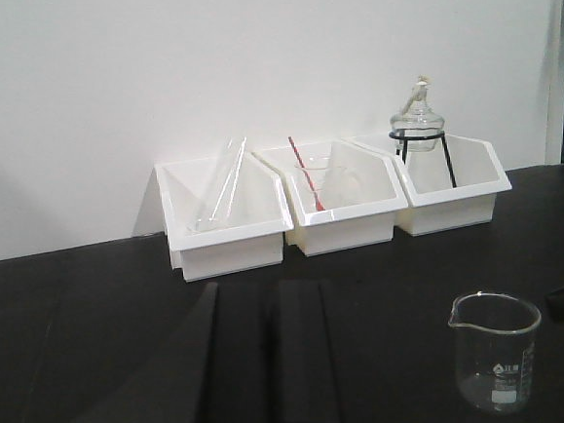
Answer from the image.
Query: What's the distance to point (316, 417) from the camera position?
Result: ~2.9 inches.
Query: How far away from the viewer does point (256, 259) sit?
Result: ~24.3 inches.
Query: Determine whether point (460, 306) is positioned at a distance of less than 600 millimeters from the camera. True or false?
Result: True.
